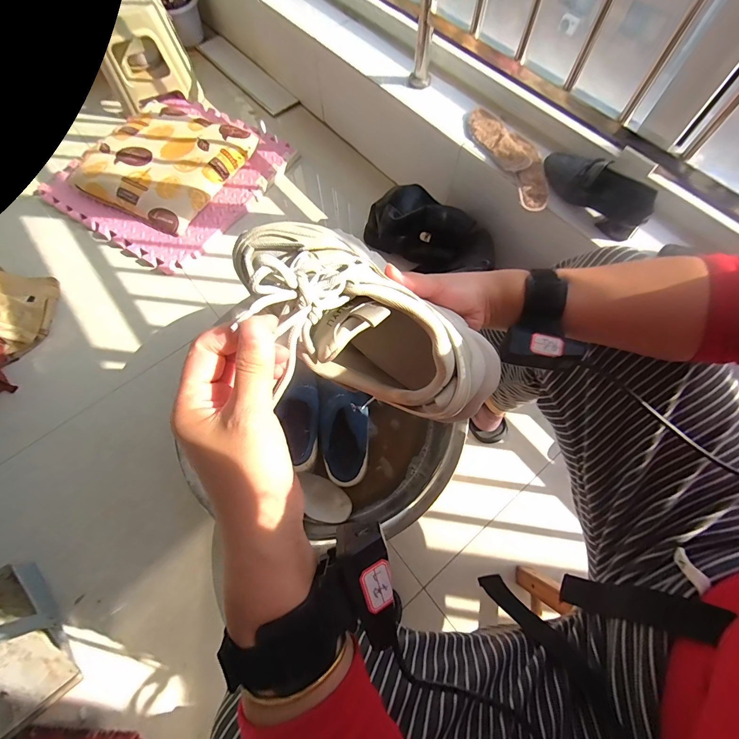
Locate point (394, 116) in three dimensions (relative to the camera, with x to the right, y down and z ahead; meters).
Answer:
(0.071, -0.719, 0.991)

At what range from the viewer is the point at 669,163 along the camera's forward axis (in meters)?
0.630

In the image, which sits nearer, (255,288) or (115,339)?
(255,288)

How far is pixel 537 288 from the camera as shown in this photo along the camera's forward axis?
0.328 m

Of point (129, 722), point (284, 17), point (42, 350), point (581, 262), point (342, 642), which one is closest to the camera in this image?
point (342, 642)

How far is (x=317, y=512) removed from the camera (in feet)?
2.330

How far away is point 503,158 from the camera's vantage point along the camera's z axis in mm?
819

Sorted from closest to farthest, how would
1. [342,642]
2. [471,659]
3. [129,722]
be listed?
[342,642]
[471,659]
[129,722]

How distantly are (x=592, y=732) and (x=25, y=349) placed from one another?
1.330m

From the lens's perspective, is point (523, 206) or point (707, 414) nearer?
point (707, 414)

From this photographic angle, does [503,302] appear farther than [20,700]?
No

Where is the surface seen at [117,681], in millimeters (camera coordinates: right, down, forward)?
(-474, 587, 648)

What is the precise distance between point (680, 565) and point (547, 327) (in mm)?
254

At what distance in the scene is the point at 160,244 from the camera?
104.2 centimetres

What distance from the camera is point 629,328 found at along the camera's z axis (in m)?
0.327

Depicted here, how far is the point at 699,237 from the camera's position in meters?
0.725

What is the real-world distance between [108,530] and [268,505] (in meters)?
0.854

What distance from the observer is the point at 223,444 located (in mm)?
175

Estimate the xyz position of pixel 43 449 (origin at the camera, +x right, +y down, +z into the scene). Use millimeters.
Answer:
(-772, 190, 817)

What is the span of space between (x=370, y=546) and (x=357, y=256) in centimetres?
22.0

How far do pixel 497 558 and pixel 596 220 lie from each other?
74.3cm

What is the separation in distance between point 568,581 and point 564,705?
0.145 metres

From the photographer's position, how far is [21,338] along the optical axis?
91.5cm
